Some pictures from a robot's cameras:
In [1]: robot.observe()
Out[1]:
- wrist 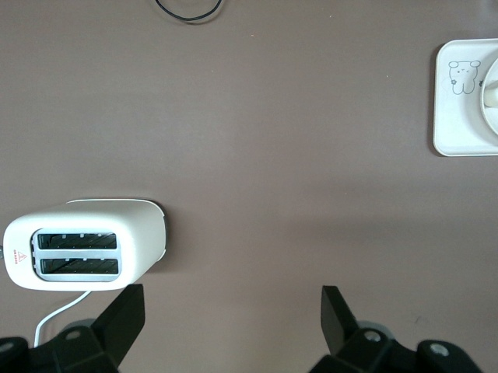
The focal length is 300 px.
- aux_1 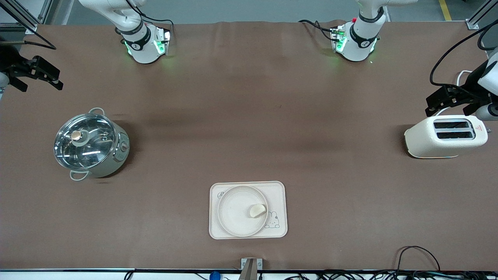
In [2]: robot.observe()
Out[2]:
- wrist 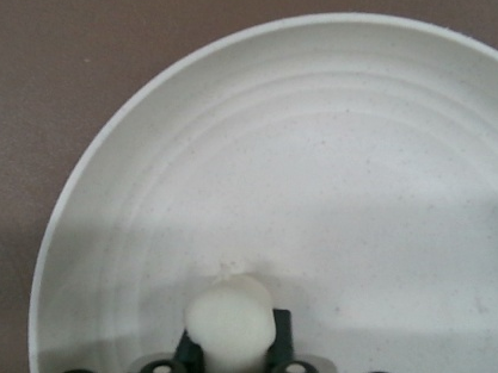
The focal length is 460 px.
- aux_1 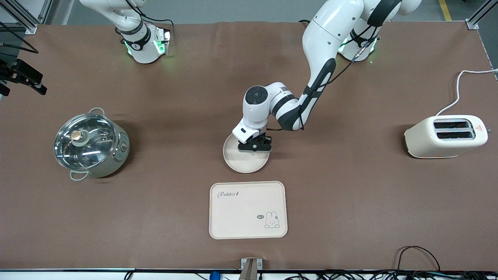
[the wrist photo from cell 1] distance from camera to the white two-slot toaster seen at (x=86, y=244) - 51.9 cm
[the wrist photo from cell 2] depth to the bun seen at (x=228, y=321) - 13.1 cm
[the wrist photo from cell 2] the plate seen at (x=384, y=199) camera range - 16.0 cm
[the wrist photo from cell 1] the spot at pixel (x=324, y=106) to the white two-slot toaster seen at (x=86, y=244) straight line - 51.2 cm
